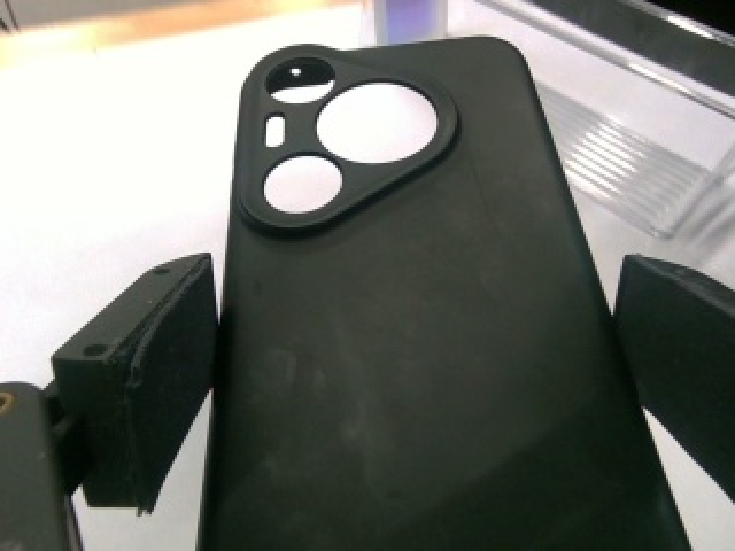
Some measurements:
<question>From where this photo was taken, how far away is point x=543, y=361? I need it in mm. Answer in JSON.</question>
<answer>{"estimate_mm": 85}</answer>
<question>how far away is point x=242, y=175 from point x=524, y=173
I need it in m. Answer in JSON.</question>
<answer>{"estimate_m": 0.059}</answer>
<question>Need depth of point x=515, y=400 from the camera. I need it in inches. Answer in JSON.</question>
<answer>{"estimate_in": 3.2}</answer>
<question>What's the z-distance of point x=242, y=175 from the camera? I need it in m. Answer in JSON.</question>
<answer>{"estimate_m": 0.105}</answer>
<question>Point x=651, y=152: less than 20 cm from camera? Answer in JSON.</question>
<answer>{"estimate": false}</answer>
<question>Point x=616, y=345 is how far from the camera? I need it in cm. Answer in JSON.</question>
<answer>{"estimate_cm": 8.6}</answer>
